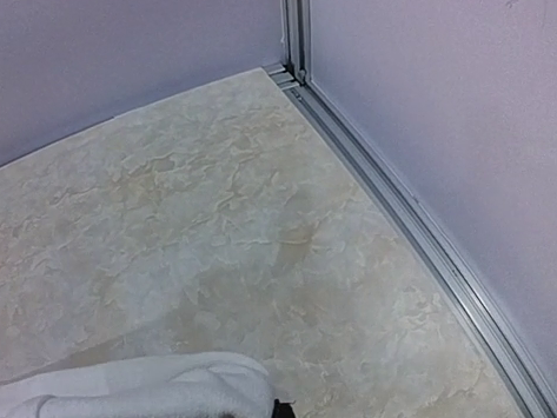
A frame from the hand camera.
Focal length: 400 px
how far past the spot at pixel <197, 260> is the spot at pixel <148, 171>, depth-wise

About 7.8 cm

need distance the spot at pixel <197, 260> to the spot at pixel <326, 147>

About 20.0 cm

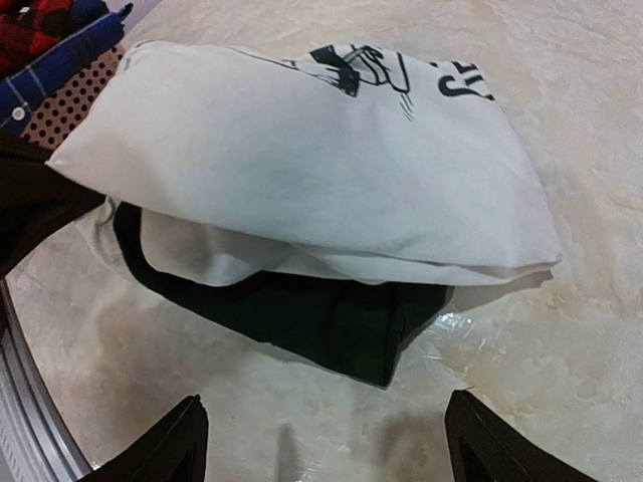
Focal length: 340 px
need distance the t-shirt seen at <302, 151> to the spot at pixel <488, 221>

About 8.4 cm

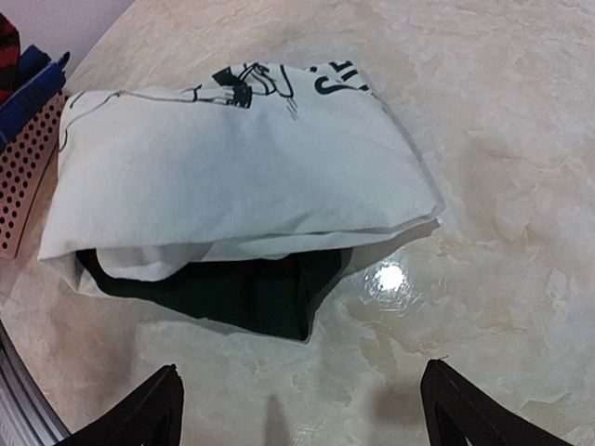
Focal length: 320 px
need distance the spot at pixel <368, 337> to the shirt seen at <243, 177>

About 10.9 cm

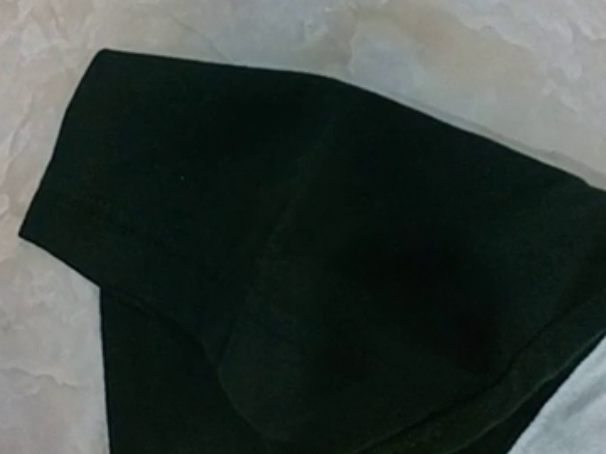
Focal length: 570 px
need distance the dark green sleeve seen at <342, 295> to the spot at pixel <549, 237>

About 6.6 cm

